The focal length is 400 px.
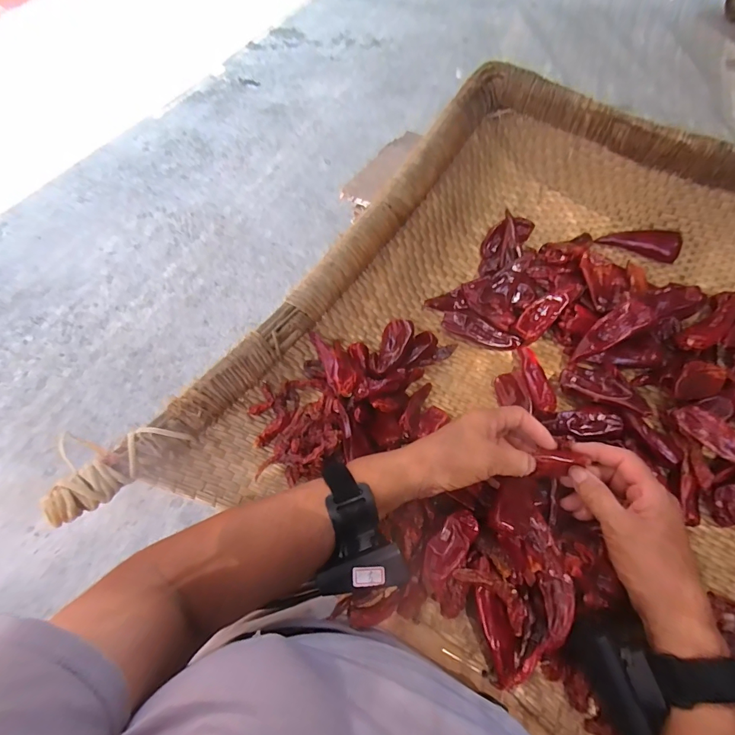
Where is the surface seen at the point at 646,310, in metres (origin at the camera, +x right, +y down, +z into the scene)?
(0.306, -0.063, 0.441)

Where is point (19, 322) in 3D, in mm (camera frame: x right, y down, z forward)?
(-902, -116, 1040)

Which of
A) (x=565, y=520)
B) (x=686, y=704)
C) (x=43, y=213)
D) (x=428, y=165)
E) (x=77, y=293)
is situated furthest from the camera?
(x=43, y=213)

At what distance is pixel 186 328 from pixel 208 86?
4.582 feet

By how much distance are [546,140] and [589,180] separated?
7.6 cm

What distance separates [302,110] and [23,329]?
1371 mm

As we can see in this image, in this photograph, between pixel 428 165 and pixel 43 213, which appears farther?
pixel 43 213

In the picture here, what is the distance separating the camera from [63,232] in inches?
49.82

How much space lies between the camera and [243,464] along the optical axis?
390 mm

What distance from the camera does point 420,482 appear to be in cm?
31.6

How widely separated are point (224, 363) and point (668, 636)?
42.0 cm

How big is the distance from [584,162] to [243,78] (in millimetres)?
1936

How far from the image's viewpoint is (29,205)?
1292 mm

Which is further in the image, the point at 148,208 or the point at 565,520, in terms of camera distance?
the point at 148,208

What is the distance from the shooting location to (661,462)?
0.384 metres

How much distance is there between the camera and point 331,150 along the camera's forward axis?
61.55 inches

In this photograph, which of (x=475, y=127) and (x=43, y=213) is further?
(x=43, y=213)

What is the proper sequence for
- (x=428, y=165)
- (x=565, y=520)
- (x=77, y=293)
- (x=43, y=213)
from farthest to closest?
(x=43, y=213)
(x=77, y=293)
(x=428, y=165)
(x=565, y=520)

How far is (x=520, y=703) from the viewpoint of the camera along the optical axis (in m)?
0.302

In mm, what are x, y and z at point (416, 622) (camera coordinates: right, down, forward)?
(40, 208, 327)

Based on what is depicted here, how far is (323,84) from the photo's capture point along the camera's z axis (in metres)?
1.835

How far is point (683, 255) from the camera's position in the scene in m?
0.499

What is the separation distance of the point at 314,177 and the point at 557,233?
45.34 inches
